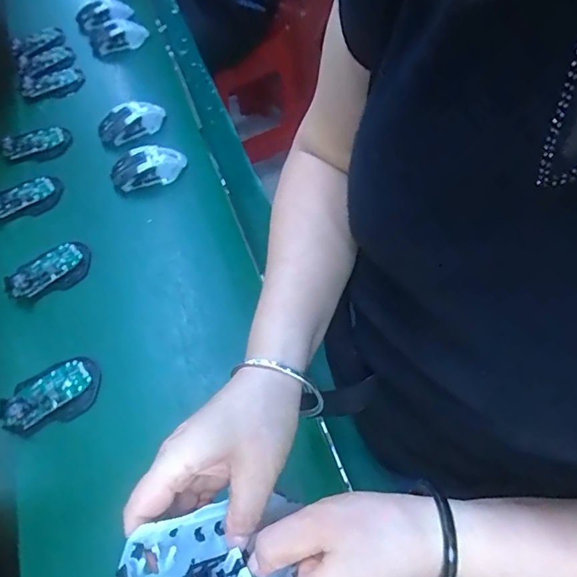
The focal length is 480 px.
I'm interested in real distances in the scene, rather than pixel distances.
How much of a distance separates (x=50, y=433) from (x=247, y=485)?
1.196 ft

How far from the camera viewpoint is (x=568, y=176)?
189 millimetres

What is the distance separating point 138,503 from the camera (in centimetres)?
25.1

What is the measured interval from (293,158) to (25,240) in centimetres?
48.6

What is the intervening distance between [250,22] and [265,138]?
362mm

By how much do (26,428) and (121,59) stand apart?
72.5 centimetres

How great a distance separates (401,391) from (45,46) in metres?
0.979

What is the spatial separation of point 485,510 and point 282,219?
231 mm

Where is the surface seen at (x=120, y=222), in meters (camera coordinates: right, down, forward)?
(-0.248, -0.095, 0.691)

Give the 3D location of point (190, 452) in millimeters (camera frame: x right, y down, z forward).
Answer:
(-54, 91, 257)

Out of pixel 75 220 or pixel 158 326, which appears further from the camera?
pixel 75 220

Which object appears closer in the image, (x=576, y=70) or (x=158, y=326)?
(x=576, y=70)

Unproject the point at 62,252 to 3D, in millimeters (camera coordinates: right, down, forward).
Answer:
(-318, -50, 654)

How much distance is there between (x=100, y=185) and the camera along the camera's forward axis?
72.4cm

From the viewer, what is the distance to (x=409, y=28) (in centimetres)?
23.0

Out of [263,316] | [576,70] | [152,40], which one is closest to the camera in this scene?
[576,70]

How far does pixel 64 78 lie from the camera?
0.883 meters

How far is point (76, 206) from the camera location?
713mm

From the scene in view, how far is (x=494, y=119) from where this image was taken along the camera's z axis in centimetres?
22.2

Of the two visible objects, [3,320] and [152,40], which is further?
[152,40]

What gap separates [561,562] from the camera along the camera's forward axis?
0.235m

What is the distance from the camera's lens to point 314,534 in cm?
23.9

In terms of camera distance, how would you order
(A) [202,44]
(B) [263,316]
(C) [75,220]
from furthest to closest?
(A) [202,44]
(C) [75,220]
(B) [263,316]
